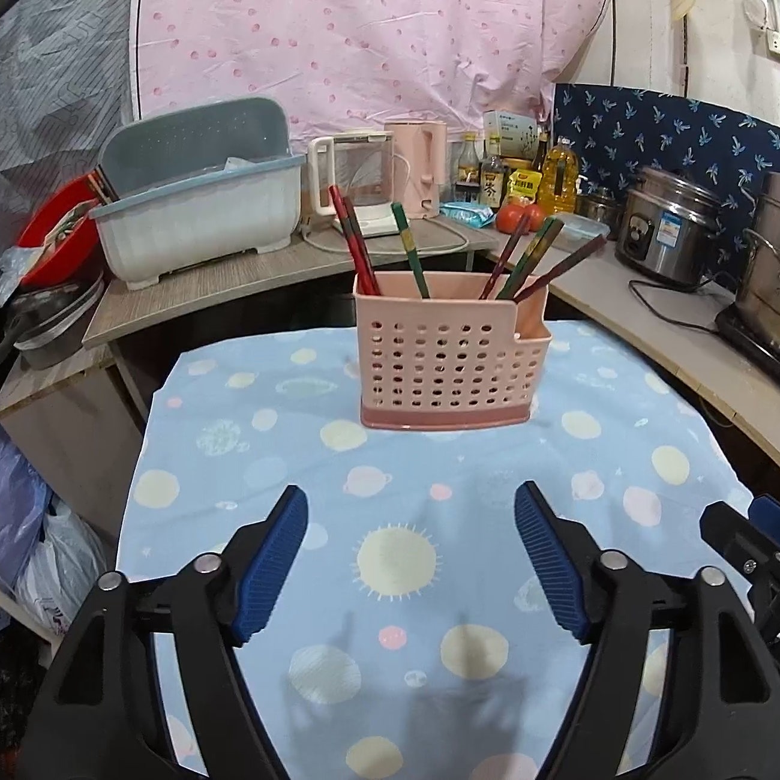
If a person carried the blue planet-print cloth seen at (413, 651) to the pink perforated utensil holder seen at (449, 361), would they be moving it farther from the camera or closer to the camera? -> farther
Which way does the blue planet-print cloth seen at (413, 651) have to go in the picture to reach the pink perforated utensil holder seen at (449, 361)? Up or down? -> up
Fingers open to 10 cm. Is the pink perforated utensil holder seen at (449, 361) narrow enough for them? Return a boolean. -> false
